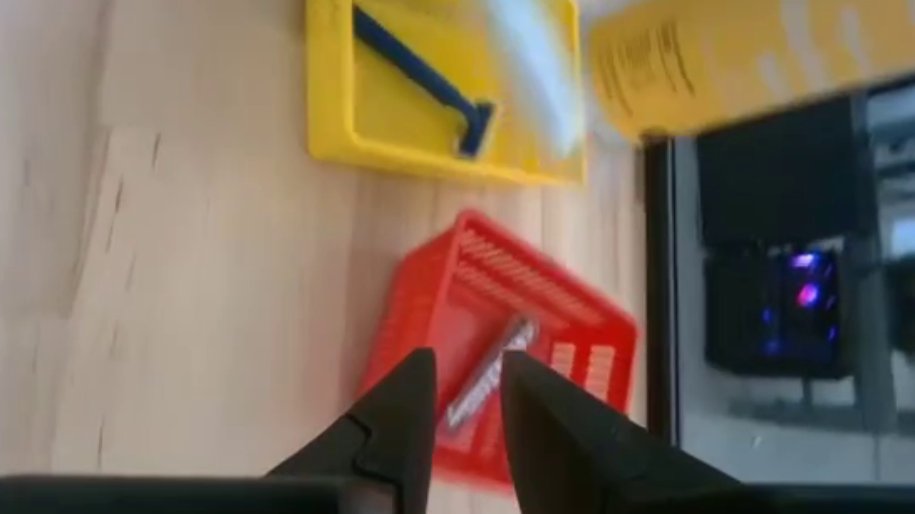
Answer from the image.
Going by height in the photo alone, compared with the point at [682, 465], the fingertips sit higher.
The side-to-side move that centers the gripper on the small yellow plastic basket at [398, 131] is 2.8 centimetres to the left.
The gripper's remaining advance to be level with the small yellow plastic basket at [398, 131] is 19.8 centimetres.
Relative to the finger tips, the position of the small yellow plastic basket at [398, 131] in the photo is higher.
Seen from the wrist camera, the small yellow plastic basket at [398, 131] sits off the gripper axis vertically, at 2.8 centimetres up.
